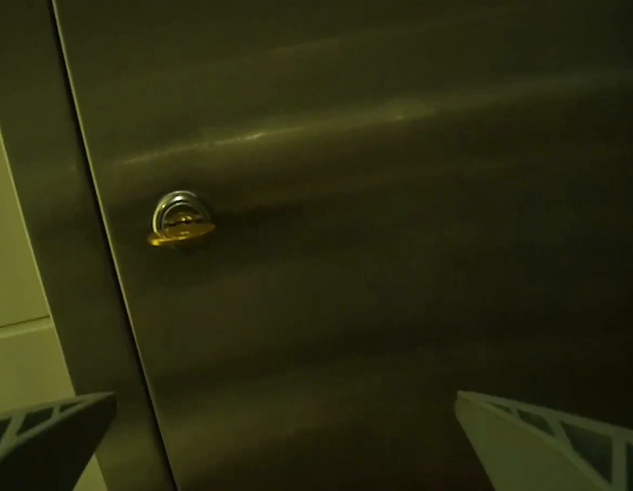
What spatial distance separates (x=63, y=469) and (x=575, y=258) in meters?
0.210

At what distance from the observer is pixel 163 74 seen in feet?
0.555

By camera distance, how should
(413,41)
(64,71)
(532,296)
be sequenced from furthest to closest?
(532,296) > (413,41) > (64,71)

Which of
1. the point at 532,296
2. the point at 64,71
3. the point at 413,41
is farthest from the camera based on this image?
the point at 532,296

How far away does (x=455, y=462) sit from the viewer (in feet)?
0.757

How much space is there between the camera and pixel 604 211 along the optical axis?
0.736ft

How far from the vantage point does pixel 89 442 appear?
0.098m

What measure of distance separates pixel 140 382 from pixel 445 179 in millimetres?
136

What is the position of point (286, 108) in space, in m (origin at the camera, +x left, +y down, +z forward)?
(0.010, -0.047, 0.182)

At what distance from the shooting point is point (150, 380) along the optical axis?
18.7 centimetres

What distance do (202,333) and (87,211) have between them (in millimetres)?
59

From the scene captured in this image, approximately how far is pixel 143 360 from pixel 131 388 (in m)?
0.012

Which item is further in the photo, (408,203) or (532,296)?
(532,296)

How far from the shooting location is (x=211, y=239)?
0.603 ft

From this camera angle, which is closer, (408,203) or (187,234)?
(187,234)

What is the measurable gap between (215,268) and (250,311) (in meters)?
0.021

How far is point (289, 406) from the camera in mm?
204

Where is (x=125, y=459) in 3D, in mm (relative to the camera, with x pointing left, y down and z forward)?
(72, 81, 191)

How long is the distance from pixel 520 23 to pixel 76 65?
161mm

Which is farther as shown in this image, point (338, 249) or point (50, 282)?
point (338, 249)

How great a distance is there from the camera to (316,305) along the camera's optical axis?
19.9cm

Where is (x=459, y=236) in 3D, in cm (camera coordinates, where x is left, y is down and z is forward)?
(-5.7, -0.4, 20.9)

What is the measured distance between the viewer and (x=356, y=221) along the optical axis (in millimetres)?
196
